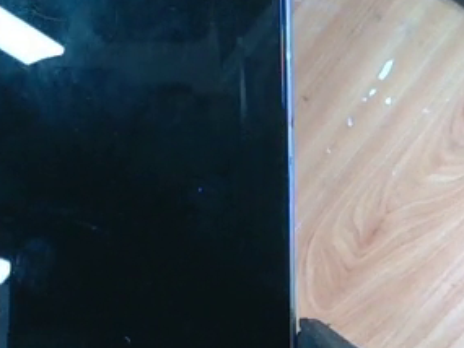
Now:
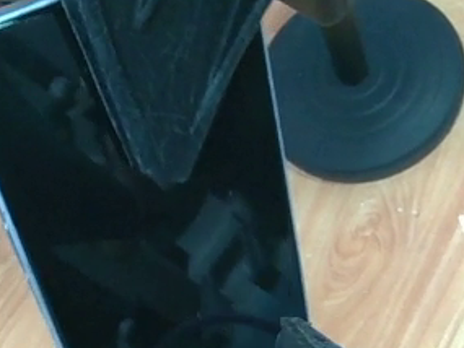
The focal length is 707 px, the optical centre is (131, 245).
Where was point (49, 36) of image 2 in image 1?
moved
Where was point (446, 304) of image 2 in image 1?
out of view
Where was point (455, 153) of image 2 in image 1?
out of view
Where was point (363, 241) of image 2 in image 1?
out of view
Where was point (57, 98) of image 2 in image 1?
moved
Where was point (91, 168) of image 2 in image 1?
moved
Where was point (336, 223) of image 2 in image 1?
out of view
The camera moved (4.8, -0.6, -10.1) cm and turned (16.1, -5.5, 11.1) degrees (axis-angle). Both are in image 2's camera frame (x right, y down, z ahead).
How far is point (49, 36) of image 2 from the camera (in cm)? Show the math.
Same point in image 1: it moved, so can't triangulate
Depth ~ 14.1 cm
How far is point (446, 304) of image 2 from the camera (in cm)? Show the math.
Same point in image 1: out of view, so can't triangulate
Depth ~ 36.0 cm
